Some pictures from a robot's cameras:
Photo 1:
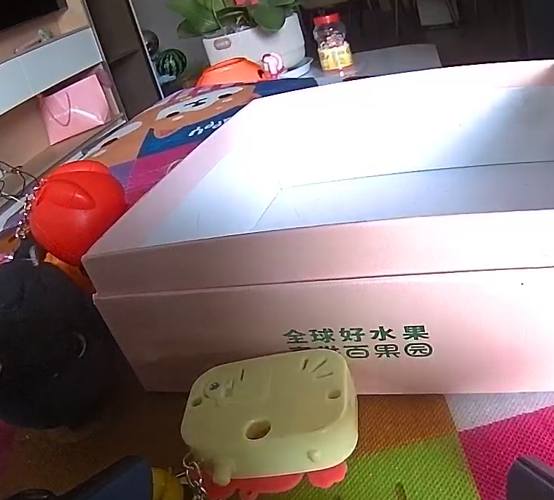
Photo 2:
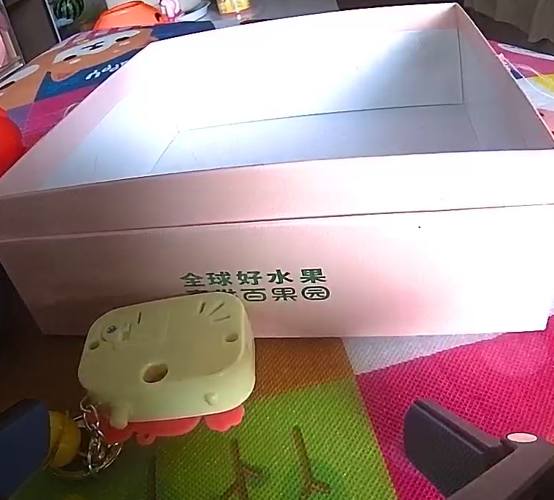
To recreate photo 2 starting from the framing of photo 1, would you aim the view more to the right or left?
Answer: Right
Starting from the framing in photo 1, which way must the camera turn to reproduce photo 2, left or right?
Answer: Right
